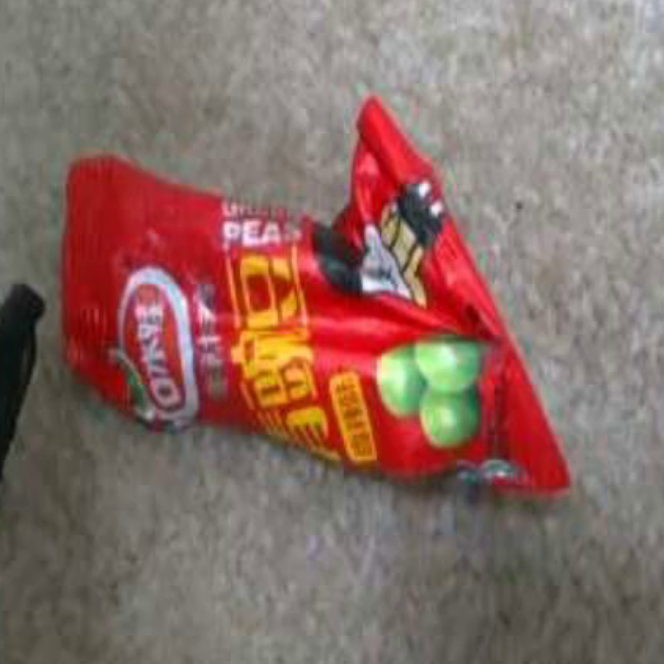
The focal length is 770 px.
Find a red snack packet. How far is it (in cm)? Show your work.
Pixel: (350, 341)
Opposite edges: (79, 374), (488, 290)
Span in pixels = sqrt((488 - 79)^2 + (374 - 290)^2) = 418 px
Actual span ≈ 6.4 cm
Depth = focal length * actual span / span in pixels = 770 * 6.4 / 418 = 11.8 cm
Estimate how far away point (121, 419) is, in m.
0.128
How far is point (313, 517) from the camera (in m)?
0.126
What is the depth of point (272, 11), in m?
0.151
